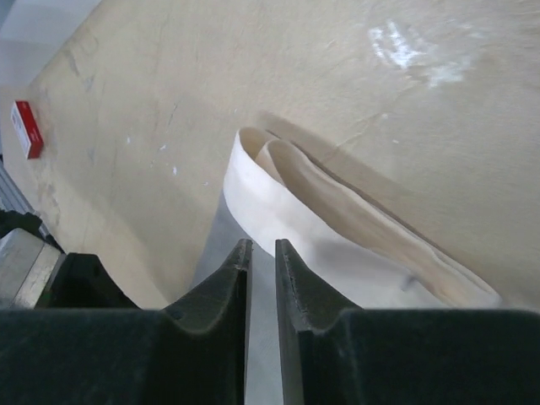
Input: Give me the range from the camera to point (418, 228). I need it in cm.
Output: 16.2 cm
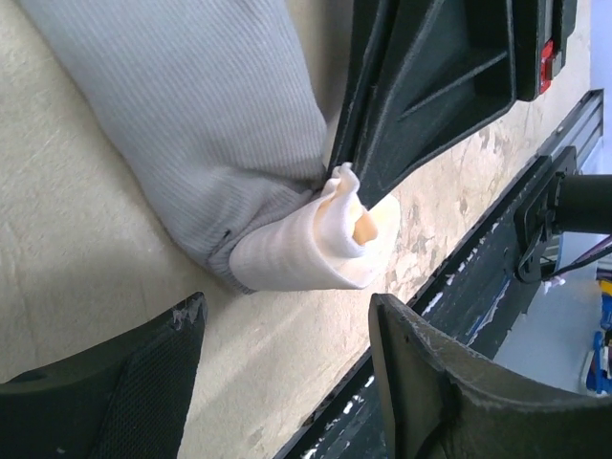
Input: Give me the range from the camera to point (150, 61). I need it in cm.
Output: 11.9 cm
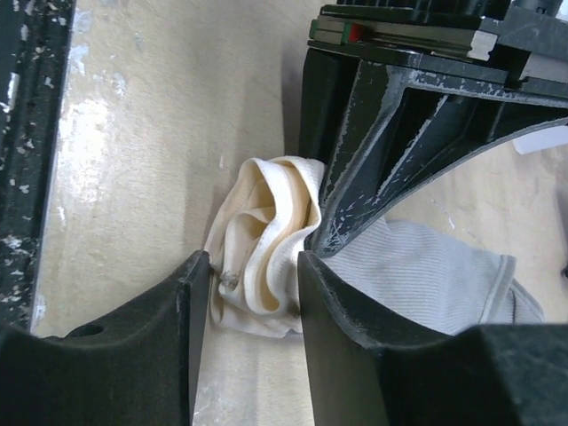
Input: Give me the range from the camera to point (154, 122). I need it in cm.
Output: 15.0 cm
